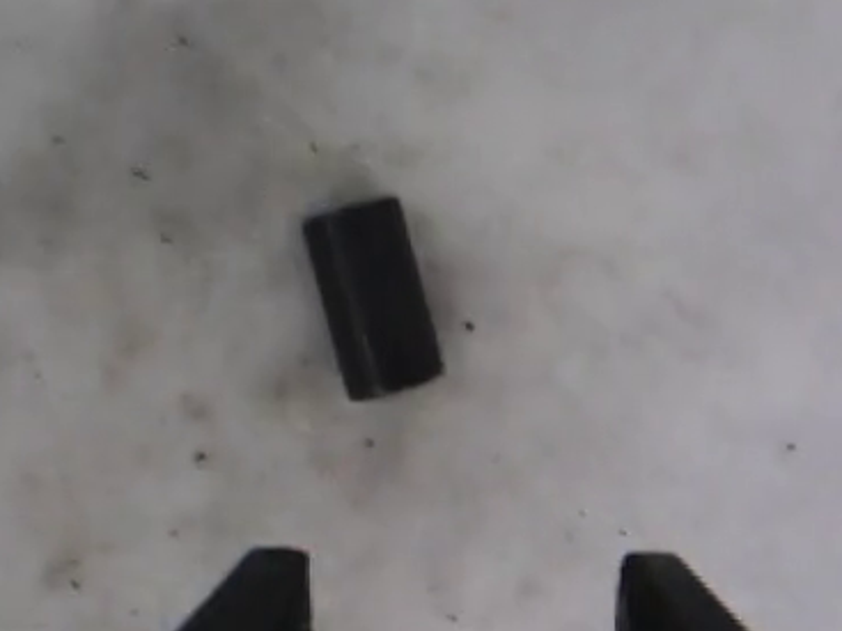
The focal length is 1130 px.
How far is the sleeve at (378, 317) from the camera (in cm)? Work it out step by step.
Physical size ~ 3.3 cm
Edge pixels: (348, 206), (398, 390)
Apparent size = sqrt((398 - 348)**2 + (390 - 206)**2) = 191 px
Depth = focal length * physical size / apparent size = 1130 * 3.3 / 191 = 19.5 cm
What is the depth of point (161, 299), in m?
0.204
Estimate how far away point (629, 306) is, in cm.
22.4
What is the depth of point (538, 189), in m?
0.221
